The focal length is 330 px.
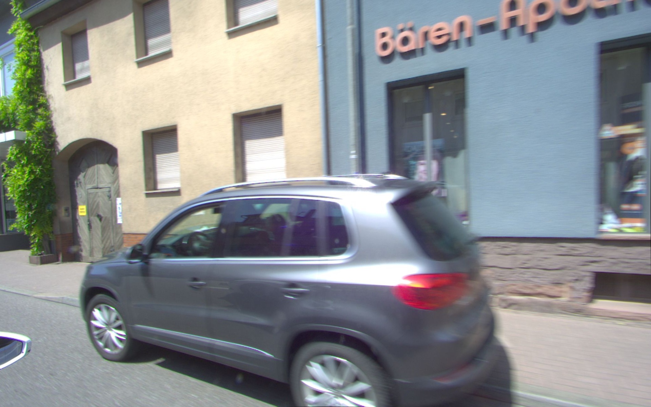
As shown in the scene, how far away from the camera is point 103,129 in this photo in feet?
25.3

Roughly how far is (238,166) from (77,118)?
5.14m

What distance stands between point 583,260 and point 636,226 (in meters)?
0.88

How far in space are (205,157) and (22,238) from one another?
9.40 meters

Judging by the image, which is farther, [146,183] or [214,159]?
[146,183]

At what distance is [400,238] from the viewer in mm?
1991

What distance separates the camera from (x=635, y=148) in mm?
3828

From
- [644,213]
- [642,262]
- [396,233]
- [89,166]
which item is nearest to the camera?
[396,233]

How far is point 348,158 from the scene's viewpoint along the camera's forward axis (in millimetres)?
5059

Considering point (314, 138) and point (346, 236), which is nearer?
point (346, 236)

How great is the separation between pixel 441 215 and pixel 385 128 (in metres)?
2.68

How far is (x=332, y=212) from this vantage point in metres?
2.28

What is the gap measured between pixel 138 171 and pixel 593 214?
7.98 meters

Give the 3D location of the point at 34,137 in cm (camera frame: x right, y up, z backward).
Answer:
(-737, 174, -841)

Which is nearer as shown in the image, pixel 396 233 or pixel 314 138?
pixel 396 233

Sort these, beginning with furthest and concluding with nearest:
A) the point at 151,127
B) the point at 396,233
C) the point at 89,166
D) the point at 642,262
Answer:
the point at 89,166 → the point at 151,127 → the point at 642,262 → the point at 396,233

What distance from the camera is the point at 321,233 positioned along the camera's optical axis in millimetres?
2223

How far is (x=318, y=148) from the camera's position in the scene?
5.31m

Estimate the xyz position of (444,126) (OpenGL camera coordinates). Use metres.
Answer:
(1.77, 1.20, -4.98)

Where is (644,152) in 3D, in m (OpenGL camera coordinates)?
(3.81, 0.66, -3.98)

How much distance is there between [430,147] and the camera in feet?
15.6

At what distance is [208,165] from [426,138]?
400 cm

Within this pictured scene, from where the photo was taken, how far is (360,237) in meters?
2.08
